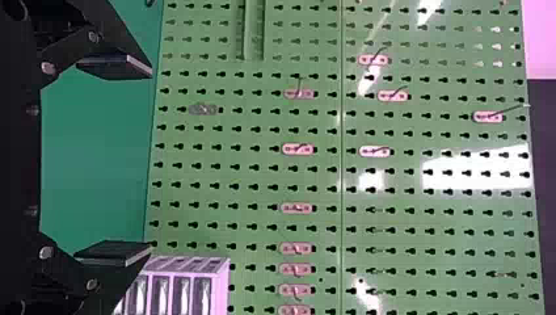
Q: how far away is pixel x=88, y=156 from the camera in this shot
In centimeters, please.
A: 49.5 centimetres
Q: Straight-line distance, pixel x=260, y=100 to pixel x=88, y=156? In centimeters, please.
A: 41.2 centimetres
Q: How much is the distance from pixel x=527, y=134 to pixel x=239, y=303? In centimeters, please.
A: 86.2 centimetres
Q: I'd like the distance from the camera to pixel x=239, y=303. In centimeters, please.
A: 68.8 centimetres
